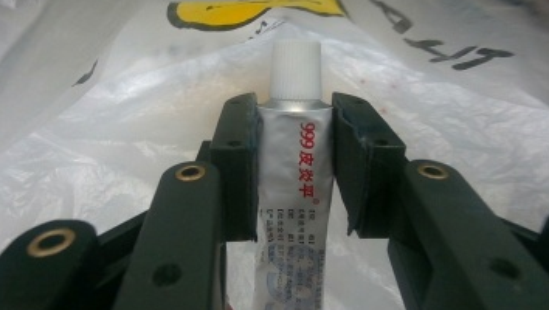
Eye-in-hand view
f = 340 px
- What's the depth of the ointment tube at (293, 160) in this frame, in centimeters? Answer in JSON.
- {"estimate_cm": 10.0}
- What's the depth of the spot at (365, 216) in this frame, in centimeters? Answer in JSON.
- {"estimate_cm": 8.3}
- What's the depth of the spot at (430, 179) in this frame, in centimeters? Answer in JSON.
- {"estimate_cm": 7.2}
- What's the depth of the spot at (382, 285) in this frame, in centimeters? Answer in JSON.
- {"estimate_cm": 16.4}
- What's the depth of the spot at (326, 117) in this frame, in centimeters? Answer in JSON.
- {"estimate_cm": 10.1}
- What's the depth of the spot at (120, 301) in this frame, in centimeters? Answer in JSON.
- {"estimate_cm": 4.6}
